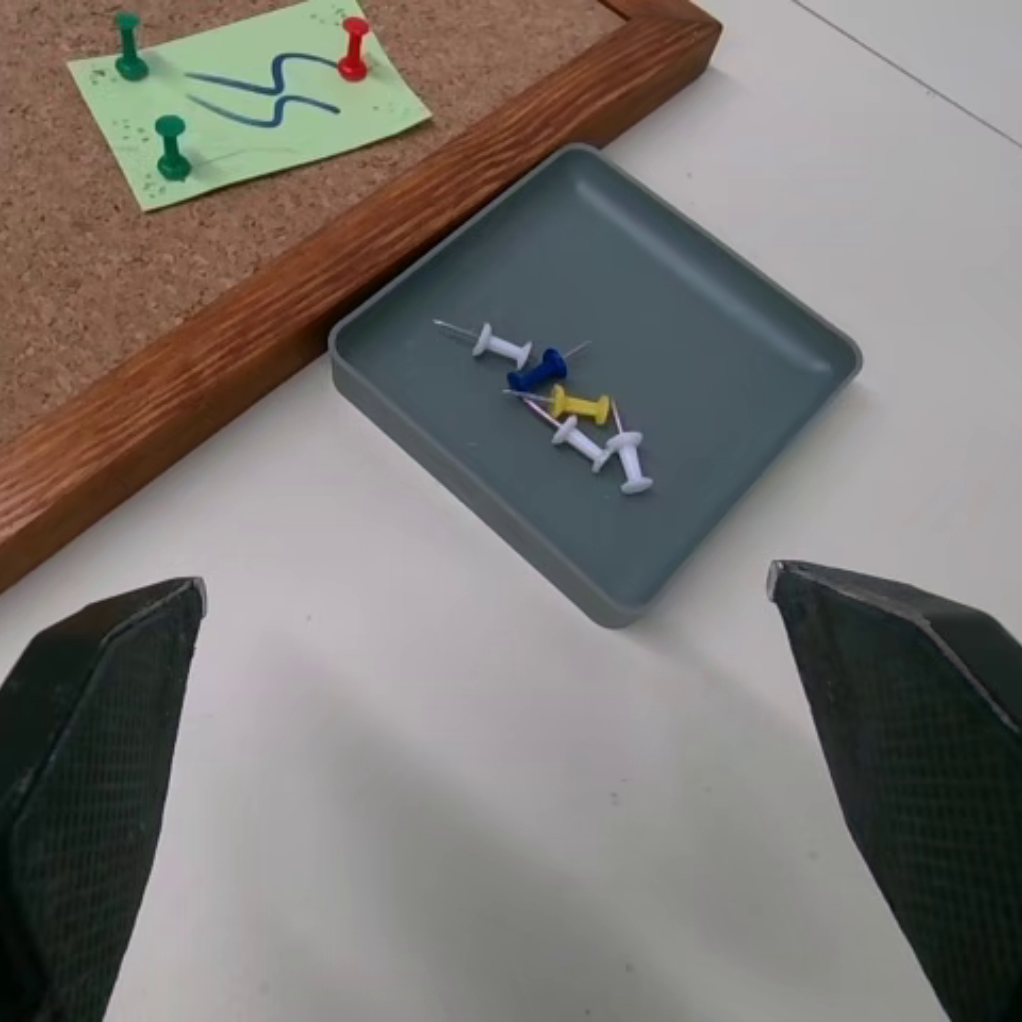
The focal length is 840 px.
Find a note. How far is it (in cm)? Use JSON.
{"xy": [248, 101], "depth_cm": 20.9}
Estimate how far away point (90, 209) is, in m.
0.192
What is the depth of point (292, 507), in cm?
17.3
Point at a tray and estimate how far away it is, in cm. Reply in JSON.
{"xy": [742, 320], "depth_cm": 20.4}
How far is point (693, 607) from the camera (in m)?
0.173
